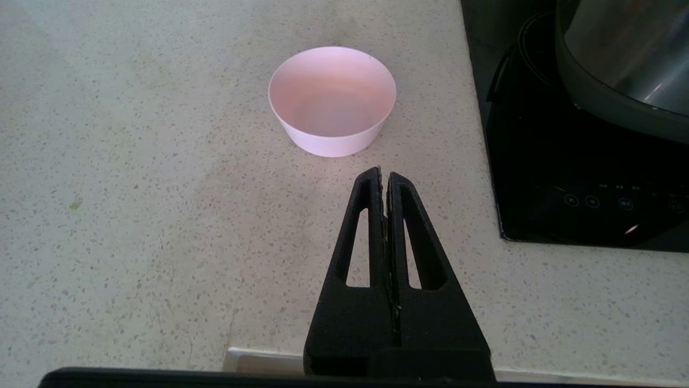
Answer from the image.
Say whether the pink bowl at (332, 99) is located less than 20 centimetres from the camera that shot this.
no
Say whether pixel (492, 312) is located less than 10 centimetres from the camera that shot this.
no
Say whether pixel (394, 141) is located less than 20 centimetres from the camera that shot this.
no
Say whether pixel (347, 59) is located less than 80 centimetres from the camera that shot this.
yes
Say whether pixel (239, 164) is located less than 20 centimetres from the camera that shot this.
no
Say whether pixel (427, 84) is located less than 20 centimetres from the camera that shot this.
no
